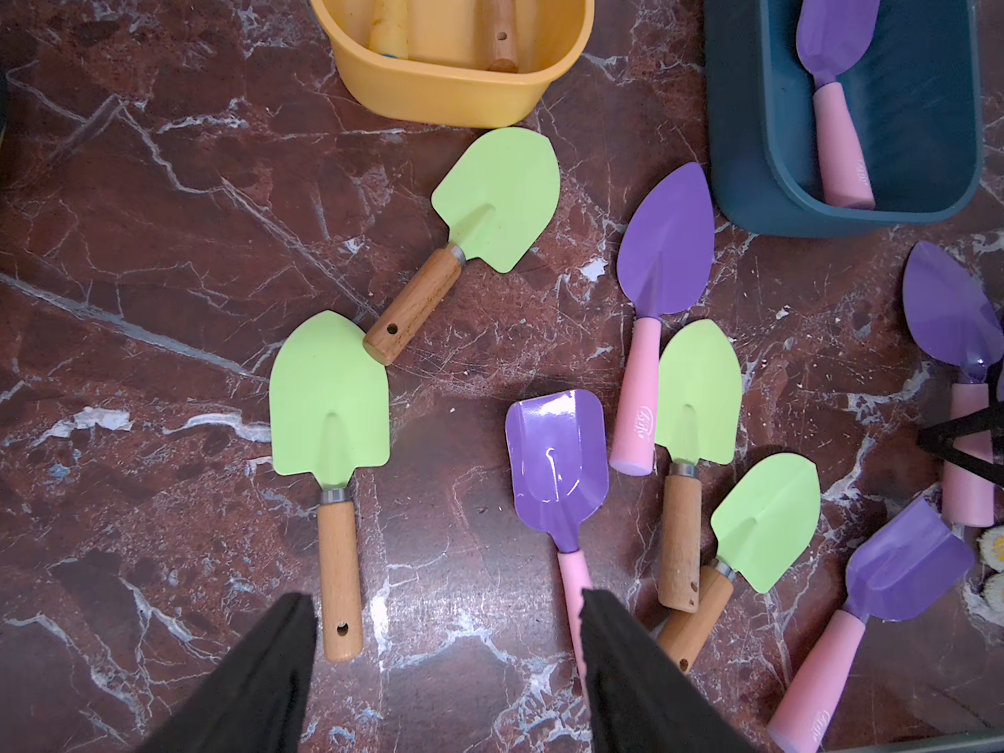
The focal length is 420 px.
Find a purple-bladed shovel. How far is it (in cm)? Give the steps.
Pixel: (667, 252)
Opposite edges: (613, 467), (689, 163)
Size in the image = √((689 - 613)² + (467 - 163)²) = 313 px
True size ≈ 21.4 cm
Depth = focal length · true size / size in the image = 420 · 21.4 / 313 = 28.7 cm
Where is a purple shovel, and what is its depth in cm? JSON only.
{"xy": [913, 558], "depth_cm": 32.5}
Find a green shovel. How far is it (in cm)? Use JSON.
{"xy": [328, 388], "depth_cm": 27.4}
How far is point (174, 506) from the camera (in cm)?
26.0
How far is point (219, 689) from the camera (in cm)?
6.7
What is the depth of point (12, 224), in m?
0.256
